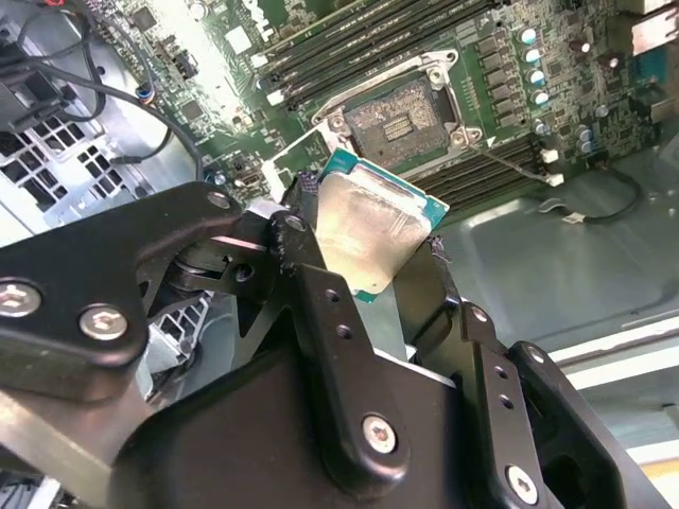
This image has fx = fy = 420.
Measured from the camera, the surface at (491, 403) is 8 cm away.
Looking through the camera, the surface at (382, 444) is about 6 cm away.
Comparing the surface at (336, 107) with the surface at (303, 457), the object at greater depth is the surface at (336, 107).
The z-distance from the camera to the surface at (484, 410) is 8 cm.
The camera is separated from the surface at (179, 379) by 33 cm.
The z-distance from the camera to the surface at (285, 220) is 11 cm.
